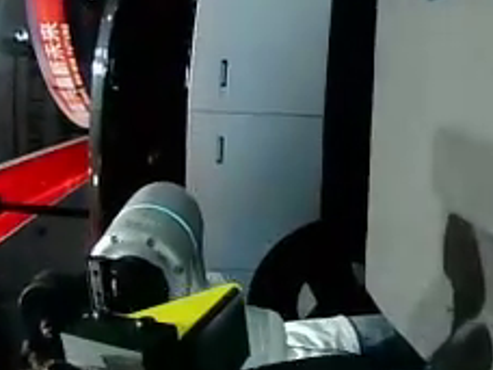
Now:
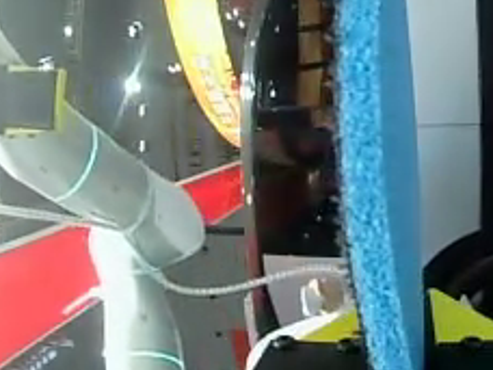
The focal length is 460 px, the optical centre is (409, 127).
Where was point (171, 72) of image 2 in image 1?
[19, 40]
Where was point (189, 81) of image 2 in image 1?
[35, 51]
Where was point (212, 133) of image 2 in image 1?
[53, 108]
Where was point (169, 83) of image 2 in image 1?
[16, 51]
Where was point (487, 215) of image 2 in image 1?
[324, 207]
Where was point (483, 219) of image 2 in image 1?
[322, 210]
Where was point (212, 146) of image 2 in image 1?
[52, 121]
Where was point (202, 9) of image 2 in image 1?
out of view
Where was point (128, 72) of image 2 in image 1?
out of view
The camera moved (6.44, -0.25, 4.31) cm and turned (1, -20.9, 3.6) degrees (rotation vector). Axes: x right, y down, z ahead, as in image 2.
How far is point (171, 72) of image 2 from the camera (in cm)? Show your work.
In image 1: (19, 40)
Lens distortion: too large to triangulate
Depth ≈ 652.0 cm
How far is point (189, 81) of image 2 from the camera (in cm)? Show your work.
In image 1: (35, 51)
Lens distortion: too large to triangulate
Depth ≈ 655.7 cm
